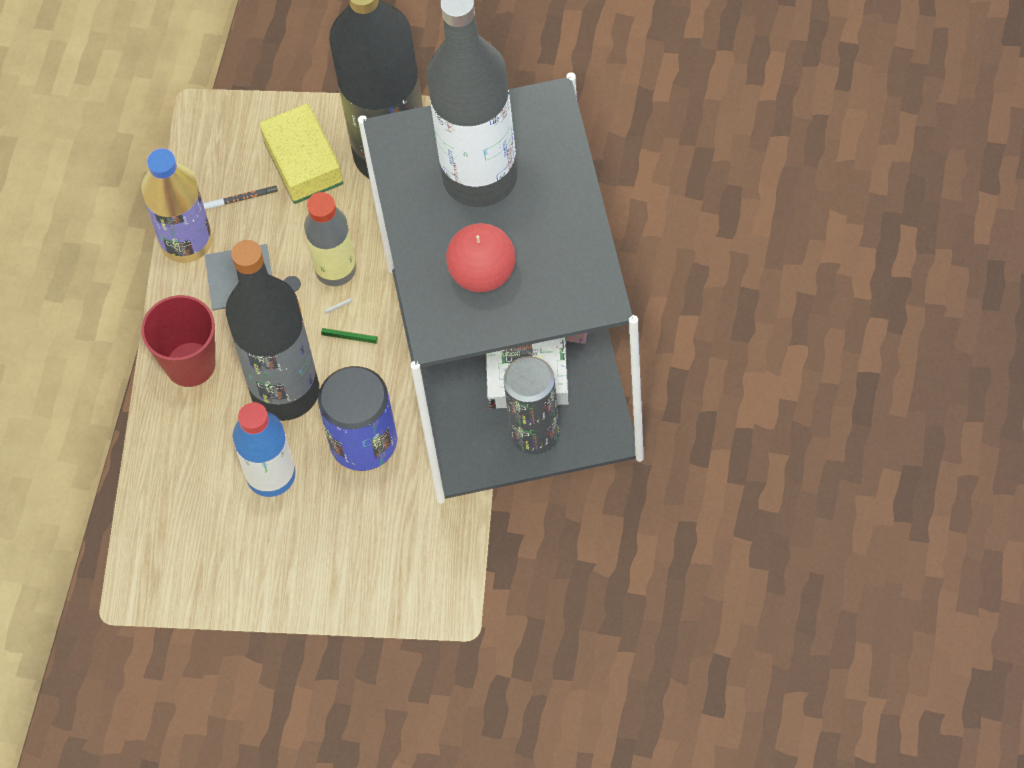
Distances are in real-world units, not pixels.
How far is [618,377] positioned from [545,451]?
120mm

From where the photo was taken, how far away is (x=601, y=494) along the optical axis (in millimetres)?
3097

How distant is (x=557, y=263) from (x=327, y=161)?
480 millimetres

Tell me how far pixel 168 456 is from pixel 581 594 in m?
0.477

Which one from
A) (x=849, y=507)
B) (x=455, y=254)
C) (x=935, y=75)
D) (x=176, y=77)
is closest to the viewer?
(x=455, y=254)

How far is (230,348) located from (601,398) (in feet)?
1.360

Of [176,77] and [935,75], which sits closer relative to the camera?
[935,75]

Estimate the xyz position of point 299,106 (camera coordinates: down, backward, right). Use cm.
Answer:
(-31.4, -329.6, -24.0)

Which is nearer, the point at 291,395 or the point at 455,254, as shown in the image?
the point at 455,254

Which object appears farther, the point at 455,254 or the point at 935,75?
the point at 935,75

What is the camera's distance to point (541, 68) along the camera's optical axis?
3.348 metres

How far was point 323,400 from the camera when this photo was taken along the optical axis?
3044 mm

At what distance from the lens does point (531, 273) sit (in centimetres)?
286.8

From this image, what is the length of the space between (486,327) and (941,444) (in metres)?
0.559

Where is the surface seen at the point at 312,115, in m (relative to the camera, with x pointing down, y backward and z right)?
(-0.303, -3.288, -0.225)

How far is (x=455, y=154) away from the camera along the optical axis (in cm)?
282.5

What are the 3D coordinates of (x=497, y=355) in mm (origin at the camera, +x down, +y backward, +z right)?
(-31, -3141, -16)

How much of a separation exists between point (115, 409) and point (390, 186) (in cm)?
118.2

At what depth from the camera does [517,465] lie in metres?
3.111

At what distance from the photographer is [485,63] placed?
2723mm

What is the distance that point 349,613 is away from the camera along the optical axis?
3052 millimetres

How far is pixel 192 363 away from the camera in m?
3.122

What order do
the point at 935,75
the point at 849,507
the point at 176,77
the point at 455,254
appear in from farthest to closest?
the point at 176,77
the point at 935,75
the point at 849,507
the point at 455,254
